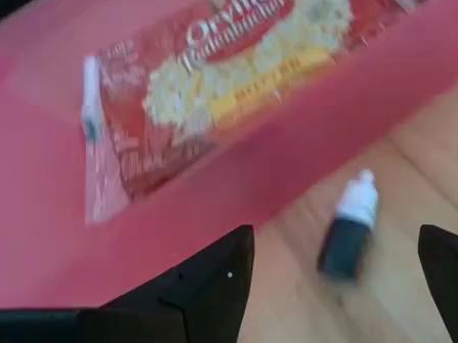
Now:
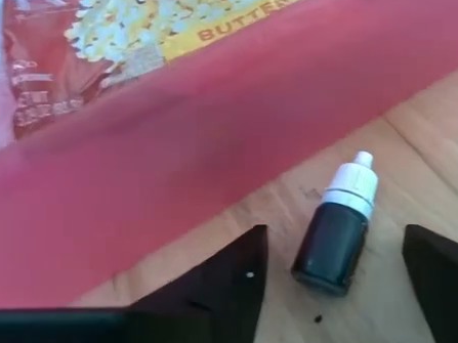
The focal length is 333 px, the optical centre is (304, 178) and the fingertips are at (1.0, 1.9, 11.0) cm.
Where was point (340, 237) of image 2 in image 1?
[348, 239]
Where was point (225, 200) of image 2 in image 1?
[267, 216]
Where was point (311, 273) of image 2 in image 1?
[329, 269]
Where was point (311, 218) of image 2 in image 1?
[328, 225]
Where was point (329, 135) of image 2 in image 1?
[340, 159]
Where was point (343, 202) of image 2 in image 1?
[351, 214]
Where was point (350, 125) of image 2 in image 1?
[356, 147]
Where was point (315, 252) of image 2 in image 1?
[330, 252]
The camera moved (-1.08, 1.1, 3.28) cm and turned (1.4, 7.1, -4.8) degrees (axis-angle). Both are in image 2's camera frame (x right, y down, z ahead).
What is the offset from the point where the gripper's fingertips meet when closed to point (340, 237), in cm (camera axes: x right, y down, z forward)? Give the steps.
Match in image 1: (348, 239)
Lens distortion: small
Without the rotation = (348, 239) rotated by (-1.4, -7.1, 4.8) degrees = (301, 249)
Disparity in x = 301 - 340 = -39 px
Pixels from centre = 301 - 304 = -3 px
Depth = (focal length × move right - pixels from centre × move ahead) / disparity = (333 × (-1.08) - (-3) × 3.28) / (-39) = (-359.64 - (-9.84)) / (-39) = -349.8 / (-39) = 9.0 cm
Right of the camera = (x - centre x) × depth / focal length = (340 - 304) × 9.0 / 333 = 1.0 cm
Down from the camera = (y - centre y) × depth / focal length = (237 - 178) × 9.0 / 333 = 1.6 cm
Offset = (right, down, depth) - fingertips = (1.0, 1.6, 9.0) - (1.0, 1.9, 11.0) = (0.0, -0.3, -2.0) cm
Would the fingertips close on that exact spot? yes
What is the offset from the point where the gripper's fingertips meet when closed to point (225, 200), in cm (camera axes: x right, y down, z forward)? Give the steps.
Match in image 1: (267, 216)
Lens distortion: small
Without the rotation = (267, 216) rotated by (-1.4, -7.1, 4.8) degrees = (221, 220)
Disparity in y = 220 - 200 = 20 px
Pixels from centre = 220 - 178 = 42 px
Depth = (focal length × move down - pixels from centre × move ahead) / disparity = (333 × 1.1 - 42 × 3.28) / 20 = (366.3 - 137.76) / 20 = 228.54 / 20 = 11.4 cm
Right of the camera = (x - centre x) × depth / focal length = (225 - 304) × 11.4 / 333 = -2.7 cm
Down from the camera = (y - centre y) × depth / focal length = (200 - 178) × 11.4 / 333 = 0.8 cm
Offset = (right, down, depth) - fingertips = (-2.7, 0.8, 11.4) - (1.0, 1.9, 11.0) = (-3.7, -1.1, 0.4) cm
Would the fingertips close on that exact spot? maybe
